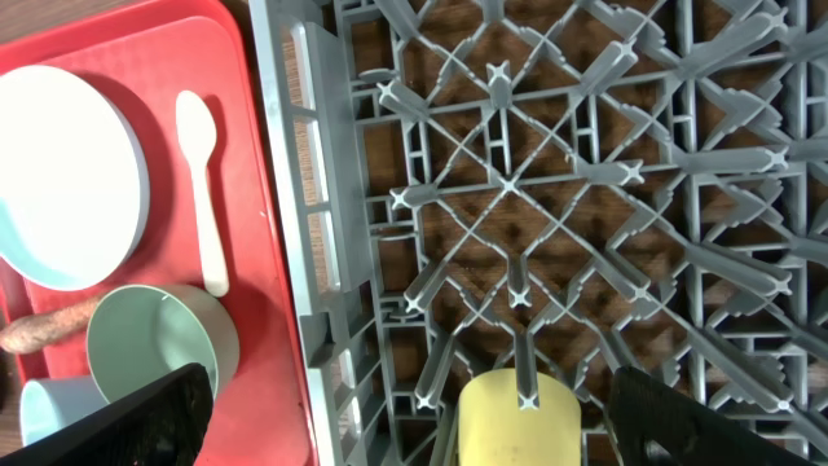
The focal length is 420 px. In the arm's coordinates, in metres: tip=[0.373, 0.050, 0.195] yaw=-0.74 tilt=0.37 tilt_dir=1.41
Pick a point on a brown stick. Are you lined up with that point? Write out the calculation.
Brown stick: pixel (35, 330)
Where the gripper would land: (470, 248)
Error right in the picture ~ -0.389 m
Error up in the picture ~ -0.090 m
Picture right, in the arm's axes = (cos(yaw), sin(yaw)) = (cos(-0.74), sin(-0.74)) = (0.738, -0.674)
Picture up, in the arm's axes = (-sin(yaw), cos(yaw)) = (0.674, 0.738)
Move = error right * picture right + error up * picture up = -0.389 * (0.738, -0.674) + (-0.090) * (0.674, 0.738) = (-0.348, 0.196) m
New position = tip + move = (0.373, 0.050) + (-0.348, 0.196) = (0.025, 0.246) m
Length of the move = sqrt((-0.348)**2 + 0.196**2) = 0.399 m
Lined up (within 0.02 m)? 0.399 >= 0.02, so no
